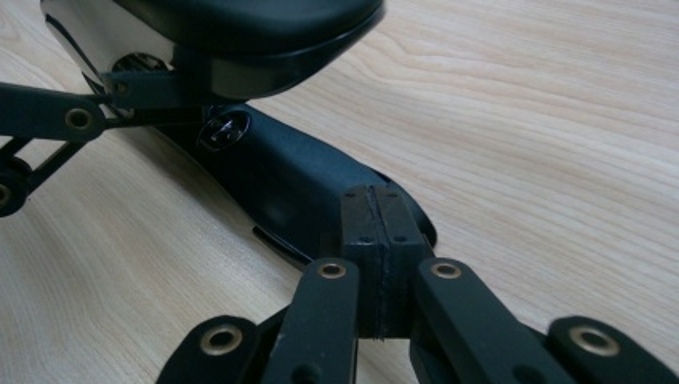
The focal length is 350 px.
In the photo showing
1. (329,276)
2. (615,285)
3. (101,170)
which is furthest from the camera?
(101,170)

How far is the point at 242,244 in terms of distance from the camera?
148 mm

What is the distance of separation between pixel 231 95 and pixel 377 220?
0.042 metres

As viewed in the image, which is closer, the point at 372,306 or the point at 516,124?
the point at 372,306

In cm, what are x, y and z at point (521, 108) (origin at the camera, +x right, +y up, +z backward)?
(8.7, 4.0, -16.6)

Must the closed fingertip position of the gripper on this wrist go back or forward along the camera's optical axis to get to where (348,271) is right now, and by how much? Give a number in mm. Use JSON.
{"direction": "back", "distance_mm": 50}

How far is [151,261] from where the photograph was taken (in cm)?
15.1

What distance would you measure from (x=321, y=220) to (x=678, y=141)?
15.0cm

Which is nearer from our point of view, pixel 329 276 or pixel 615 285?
pixel 329 276

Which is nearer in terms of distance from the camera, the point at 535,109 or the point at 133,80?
the point at 133,80

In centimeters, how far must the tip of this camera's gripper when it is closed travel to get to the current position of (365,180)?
2.1

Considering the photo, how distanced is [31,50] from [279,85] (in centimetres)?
33.9

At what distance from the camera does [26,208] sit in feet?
0.593

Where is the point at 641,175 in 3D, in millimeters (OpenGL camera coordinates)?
(119, 6, -136)

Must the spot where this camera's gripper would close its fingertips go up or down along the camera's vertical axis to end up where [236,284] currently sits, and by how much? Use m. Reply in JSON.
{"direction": "down", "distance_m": 0.030}

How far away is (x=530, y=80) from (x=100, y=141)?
0.239 m

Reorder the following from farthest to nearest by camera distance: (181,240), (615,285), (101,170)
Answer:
(101,170) → (181,240) → (615,285)

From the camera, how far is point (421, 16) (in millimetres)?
220

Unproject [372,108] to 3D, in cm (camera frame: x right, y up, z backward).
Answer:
(1.7, 4.4, -18.1)

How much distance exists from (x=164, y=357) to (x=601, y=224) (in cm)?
16.9

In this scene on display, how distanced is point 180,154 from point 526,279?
171 mm

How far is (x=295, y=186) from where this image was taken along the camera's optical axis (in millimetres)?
135

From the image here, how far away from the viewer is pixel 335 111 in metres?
0.184

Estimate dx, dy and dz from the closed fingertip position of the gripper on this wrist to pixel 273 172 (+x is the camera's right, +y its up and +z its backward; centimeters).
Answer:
(-3.6, 1.5, -3.4)

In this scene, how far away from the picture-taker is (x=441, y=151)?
0.521 ft

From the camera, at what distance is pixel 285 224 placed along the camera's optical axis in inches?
5.09

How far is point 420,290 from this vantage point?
0.062 m
